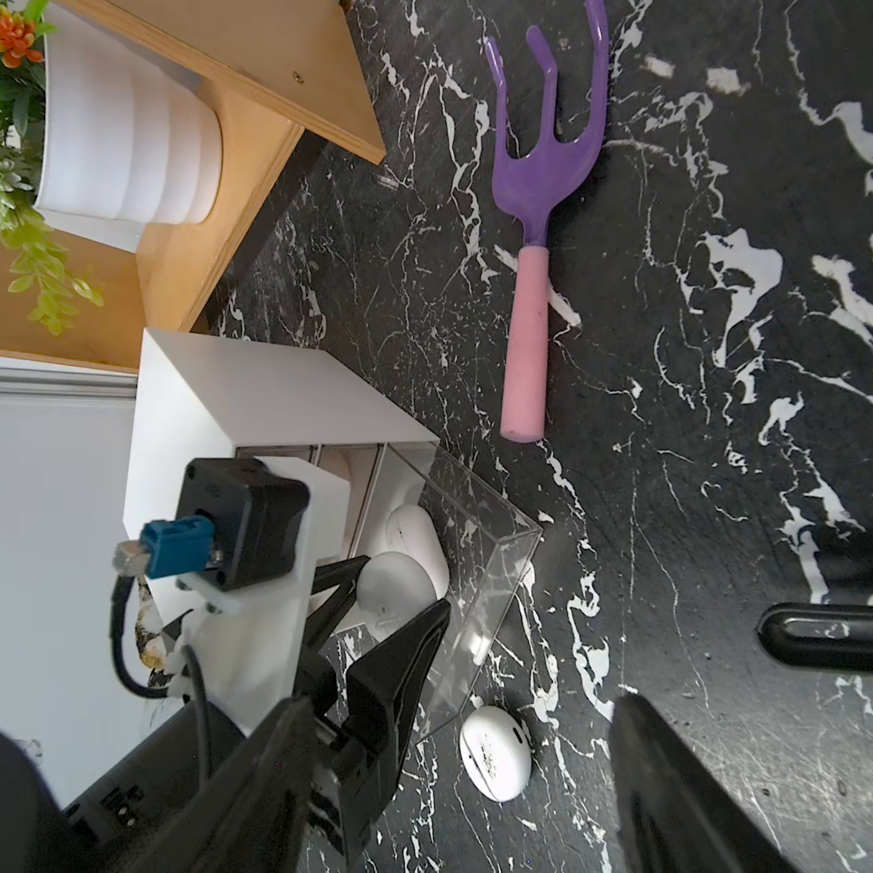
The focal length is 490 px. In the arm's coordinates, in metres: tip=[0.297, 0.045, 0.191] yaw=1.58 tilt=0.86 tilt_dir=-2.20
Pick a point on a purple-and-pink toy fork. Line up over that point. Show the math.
Purple-and-pink toy fork: pixel (535, 180)
Going straight down, the gripper lands at: (730, 565)
Offset right in the image ≈ -0.099 m
Offset up in the image ≈ 0.195 m
Image right, in the arm's axes = (cos(yaw), sin(yaw)) = (cos(1.58), sin(1.58)) = (-0.009, 1.000)
Image up, in the arm's axes = (-sin(yaw), cos(yaw)) = (-1.000, -0.009)
Move = offset right × image right + offset up × image up = -0.099 × (-0.009, 1.000) + 0.195 × (-1.000, -0.009) = (-0.194, -0.101) m
New position = tip + move = (0.297, 0.045) + (-0.194, -0.101) = (0.103, -0.056) m
Distance to move = √((-0.194)² + (-0.101)²) = 0.219 m
Lined up already (within 0.02 m)? 0.219 ≥ 0.02, so no
